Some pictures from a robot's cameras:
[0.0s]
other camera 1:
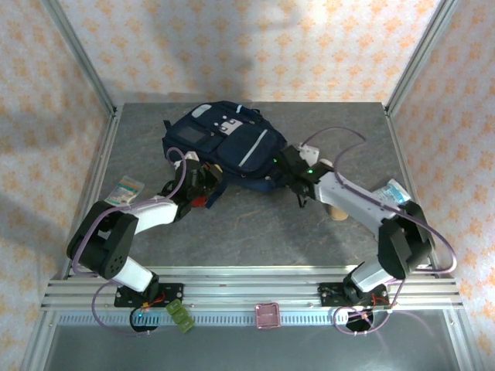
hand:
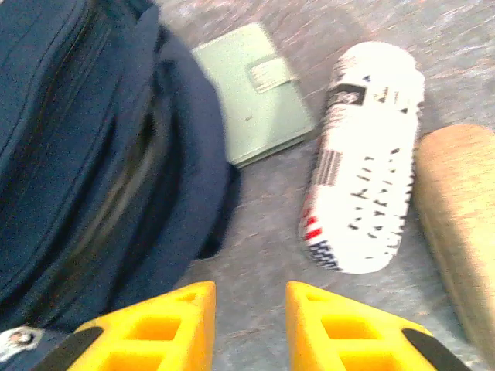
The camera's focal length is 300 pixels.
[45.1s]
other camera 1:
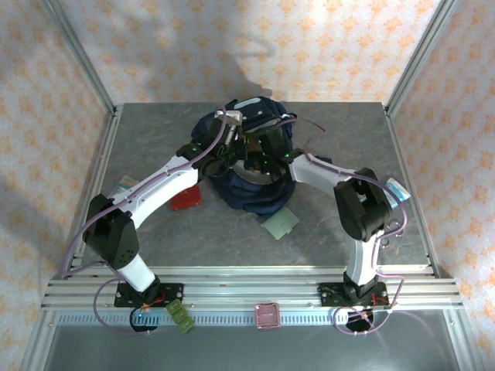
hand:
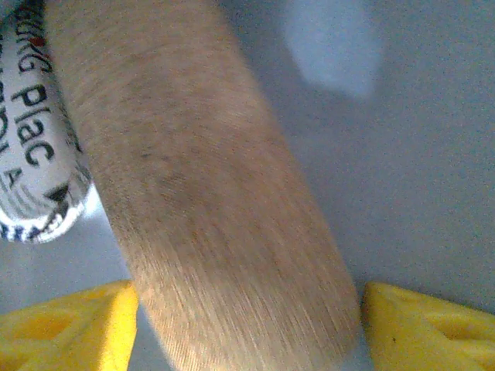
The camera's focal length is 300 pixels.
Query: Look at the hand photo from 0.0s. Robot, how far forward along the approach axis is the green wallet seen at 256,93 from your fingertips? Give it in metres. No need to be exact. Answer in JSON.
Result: {"estimate_m": 0.16}
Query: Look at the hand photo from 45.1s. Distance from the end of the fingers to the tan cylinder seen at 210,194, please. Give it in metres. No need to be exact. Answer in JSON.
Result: {"estimate_m": 0.04}
